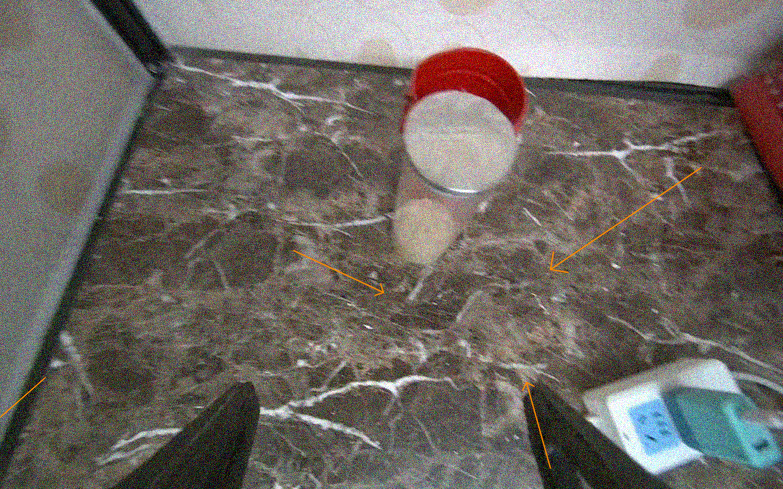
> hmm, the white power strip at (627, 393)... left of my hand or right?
right
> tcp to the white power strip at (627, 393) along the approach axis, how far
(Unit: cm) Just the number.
9.7
